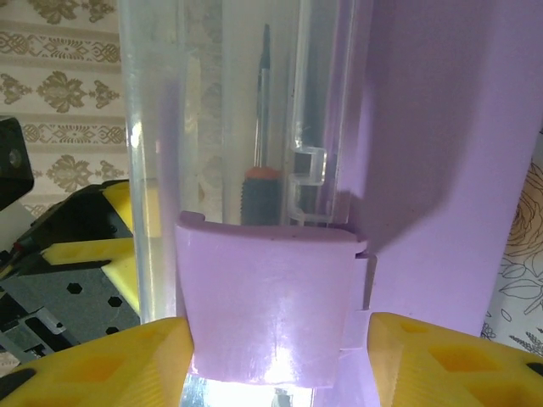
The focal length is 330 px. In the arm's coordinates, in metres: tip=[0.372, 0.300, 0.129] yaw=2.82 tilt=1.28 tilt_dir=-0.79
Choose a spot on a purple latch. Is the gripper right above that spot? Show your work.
Purple latch: at (267, 297)
Going straight down, the gripper lands at: (278, 329)
Offset right in the picture: about 0.010 m, ignoring height (the point only appears left of the landing spot because of the viewpoint)
Offset up in the picture: about 0.012 m
Picture right, in the arm's axes = (cos(yaw), sin(yaw)) = (cos(2.82), sin(2.82)) = (-0.949, 0.316)
Picture up, in the arm's axes = (-sin(yaw), cos(yaw)) = (-0.316, -0.949)
Move = offset right * picture right + offset up * picture up = 0.010 * (-0.949, 0.316) + 0.012 * (-0.316, -0.949) = (-0.013, -0.008) m
Target = tip + move = (0.372, 0.300) + (-0.013, -0.008) = (0.359, 0.292) m
Distance to move = sqrt((-0.013)^2 + (-0.008)^2) = 0.015 m
Lined up (within 0.02 m)? 0.015 < 0.02, so yes
